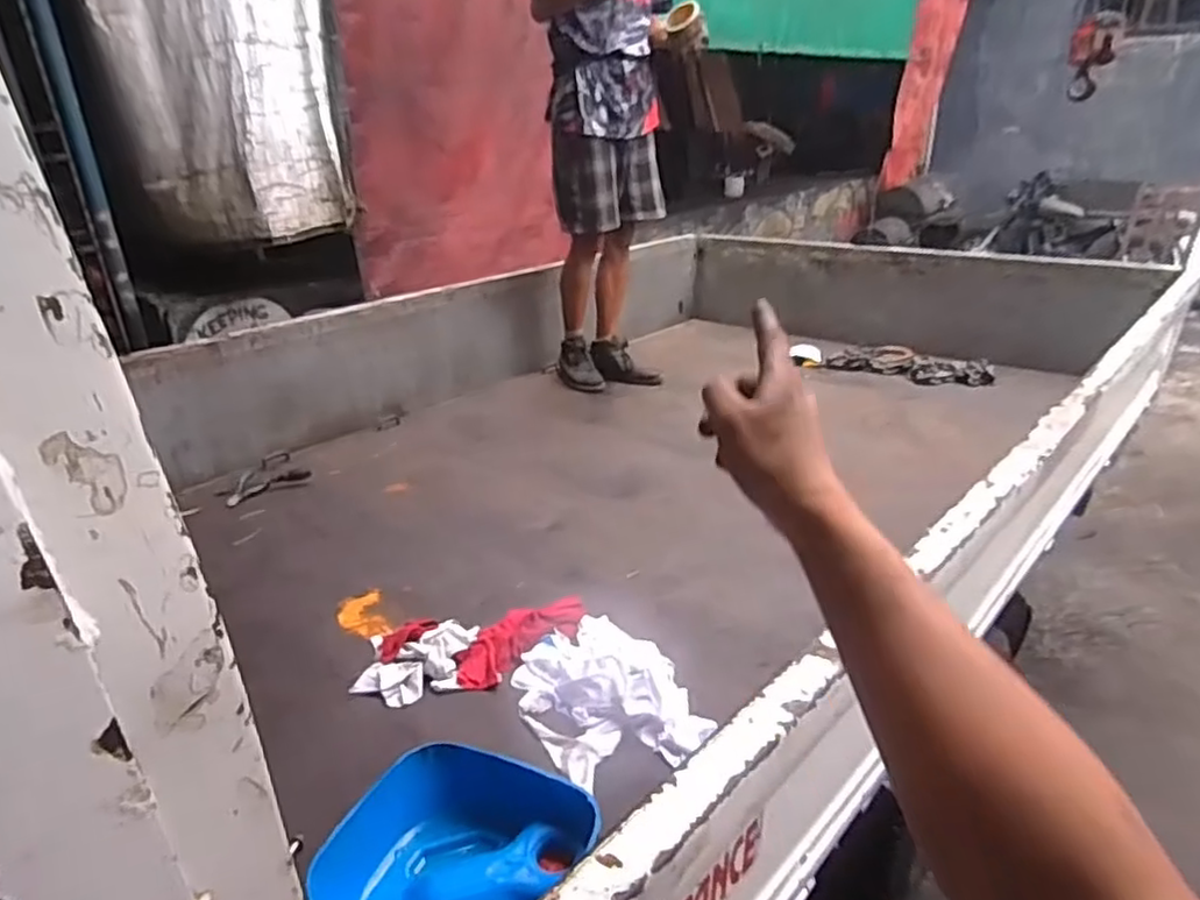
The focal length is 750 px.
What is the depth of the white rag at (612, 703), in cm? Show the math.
Endpoints: (580, 620), (684, 765)
Actual size ~ 28.9 cm
Apparent size = sqrt((684 - 580)**2 + (765 - 620)**2) = 178 px
Depth = focal length * actual size / apparent size = 750 * 28.9 / 178 = 121.8 cm
